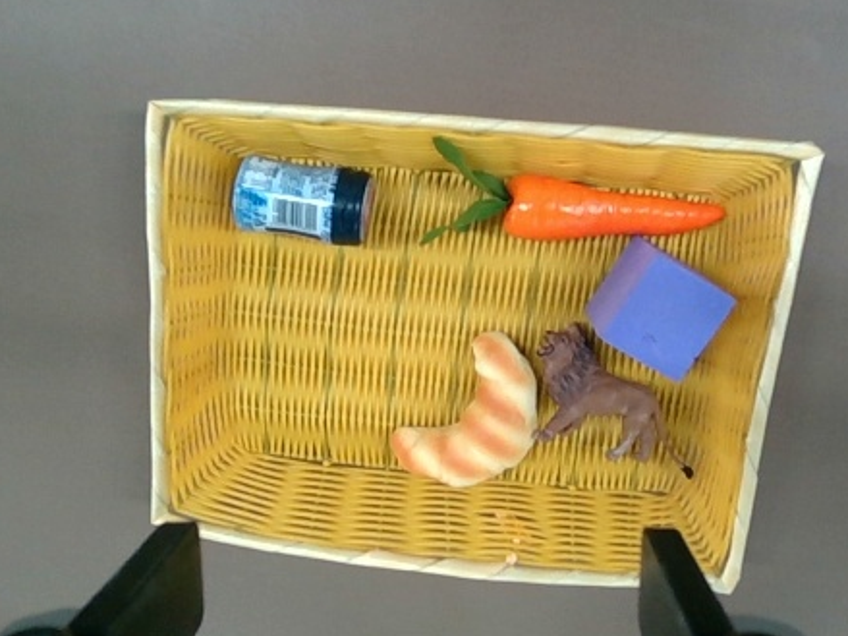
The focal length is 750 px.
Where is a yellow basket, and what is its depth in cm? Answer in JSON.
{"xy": [300, 346], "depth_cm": 52.0}
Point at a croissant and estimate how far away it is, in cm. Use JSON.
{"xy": [462, 453], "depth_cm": 49.6}
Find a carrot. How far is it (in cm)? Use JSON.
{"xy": [539, 205], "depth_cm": 46.0}
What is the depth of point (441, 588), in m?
0.562
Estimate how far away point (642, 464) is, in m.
0.523
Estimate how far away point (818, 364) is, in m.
0.513
